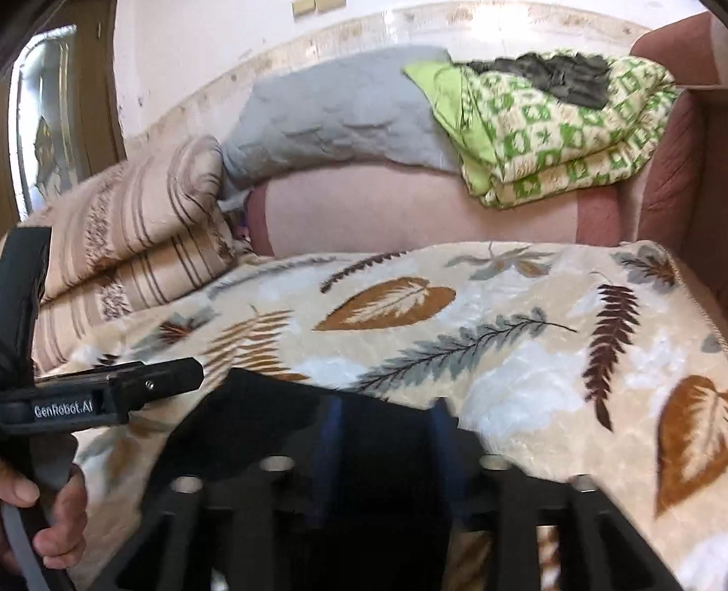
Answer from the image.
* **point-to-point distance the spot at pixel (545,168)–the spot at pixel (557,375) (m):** 0.332
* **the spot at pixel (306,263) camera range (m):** 0.556
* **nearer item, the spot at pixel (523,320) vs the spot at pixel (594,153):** spot at pixel (523,320)
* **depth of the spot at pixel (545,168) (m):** 0.379
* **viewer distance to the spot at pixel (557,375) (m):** 0.202
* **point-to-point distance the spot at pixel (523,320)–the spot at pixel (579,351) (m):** 0.065
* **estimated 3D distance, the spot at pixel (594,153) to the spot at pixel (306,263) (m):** 0.534
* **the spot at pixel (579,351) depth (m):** 0.230
